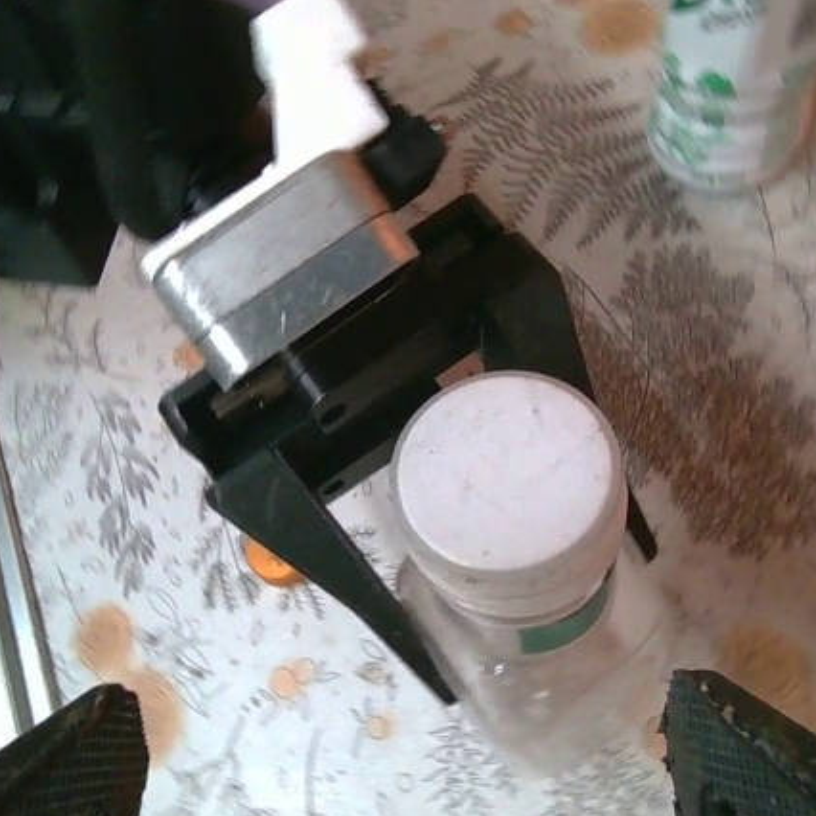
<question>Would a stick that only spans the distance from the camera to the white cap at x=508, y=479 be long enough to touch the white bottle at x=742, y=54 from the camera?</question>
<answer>No</answer>
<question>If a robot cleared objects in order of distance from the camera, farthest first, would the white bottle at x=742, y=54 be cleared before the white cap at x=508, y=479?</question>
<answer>Yes</answer>
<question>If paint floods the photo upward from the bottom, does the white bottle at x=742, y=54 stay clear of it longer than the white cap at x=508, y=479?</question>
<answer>Yes</answer>
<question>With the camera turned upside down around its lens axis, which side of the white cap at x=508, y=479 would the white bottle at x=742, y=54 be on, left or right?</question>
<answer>Left</answer>
